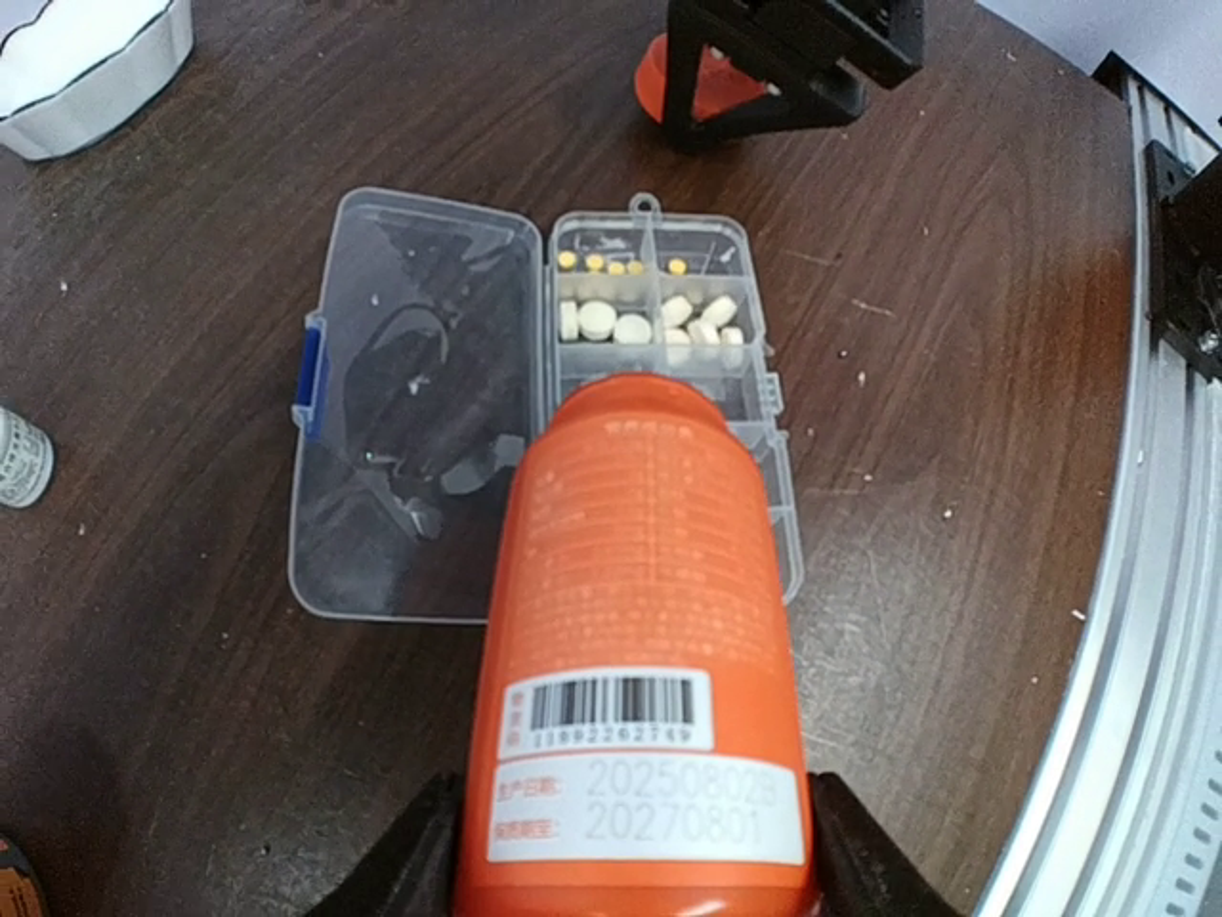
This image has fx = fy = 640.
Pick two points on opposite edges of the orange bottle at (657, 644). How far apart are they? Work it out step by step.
True size ~ 4.5 cm
Edges: (485, 644), (791, 644)
Apparent size = 791 - 485 = 306 px
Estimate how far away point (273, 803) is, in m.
0.147
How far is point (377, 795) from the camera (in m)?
0.152
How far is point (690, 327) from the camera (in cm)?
19.8
